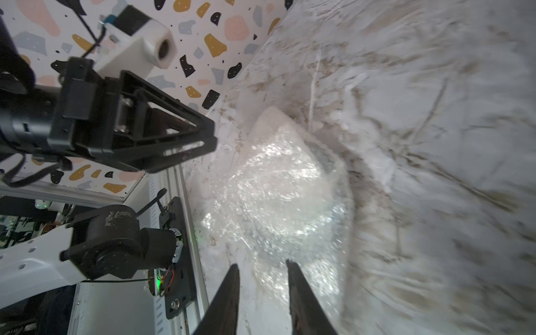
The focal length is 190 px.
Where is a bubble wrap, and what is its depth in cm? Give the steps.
Position in the image: (283, 207)
Edge pixels: (260, 285), (336, 155)
Span in pixels = sqrt((336 - 260)**2 + (285 - 155)**2) = 151 px
Real span ~ 17.8 cm
Depth = focal length * real span / span in pixels = 190 * 17.8 / 151 = 22.4 cm
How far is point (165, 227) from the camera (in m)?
0.384
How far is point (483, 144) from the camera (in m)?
0.160
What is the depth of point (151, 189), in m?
0.515
